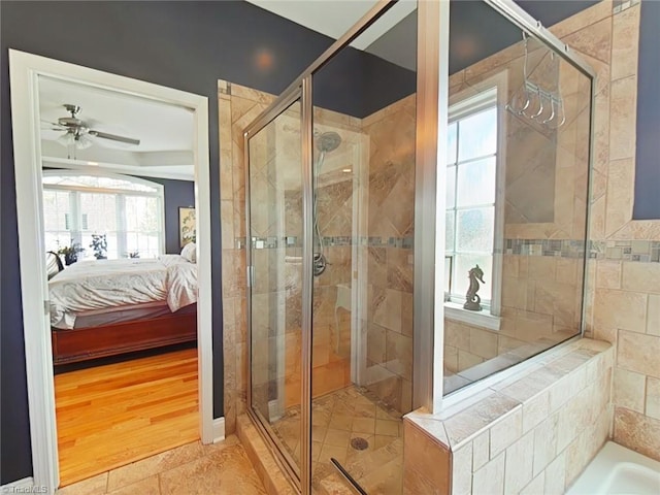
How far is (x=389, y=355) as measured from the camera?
6.40ft

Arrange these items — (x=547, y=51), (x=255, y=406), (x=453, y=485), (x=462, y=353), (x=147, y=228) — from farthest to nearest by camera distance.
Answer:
(x=147, y=228) → (x=255, y=406) → (x=547, y=51) → (x=462, y=353) → (x=453, y=485)

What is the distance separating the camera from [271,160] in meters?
1.93

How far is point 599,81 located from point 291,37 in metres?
1.91

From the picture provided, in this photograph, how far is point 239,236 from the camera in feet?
6.61

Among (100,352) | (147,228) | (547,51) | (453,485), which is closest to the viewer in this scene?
(453,485)

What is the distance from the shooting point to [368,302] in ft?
7.36

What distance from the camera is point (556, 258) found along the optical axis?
151 cm

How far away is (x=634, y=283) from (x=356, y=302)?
59.6 inches

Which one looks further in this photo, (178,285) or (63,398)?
(178,285)

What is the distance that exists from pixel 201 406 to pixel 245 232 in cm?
115

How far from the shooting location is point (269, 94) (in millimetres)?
2104

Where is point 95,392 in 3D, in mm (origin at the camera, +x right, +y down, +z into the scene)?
(-1946, 1202, 2469)

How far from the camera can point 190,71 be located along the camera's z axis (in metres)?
1.82

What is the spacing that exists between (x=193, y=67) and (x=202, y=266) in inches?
48.3

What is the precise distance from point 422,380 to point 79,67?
2126 millimetres

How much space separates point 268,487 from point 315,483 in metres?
0.31

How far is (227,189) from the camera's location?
1.94 m

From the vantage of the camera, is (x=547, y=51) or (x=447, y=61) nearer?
(x=447, y=61)

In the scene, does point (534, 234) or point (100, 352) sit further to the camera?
point (100, 352)

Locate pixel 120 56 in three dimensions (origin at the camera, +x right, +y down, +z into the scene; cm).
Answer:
(-114, -104, 162)

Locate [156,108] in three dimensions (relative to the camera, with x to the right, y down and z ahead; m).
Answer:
(-1.94, -1.55, 3.32)

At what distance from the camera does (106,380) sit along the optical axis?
106 inches
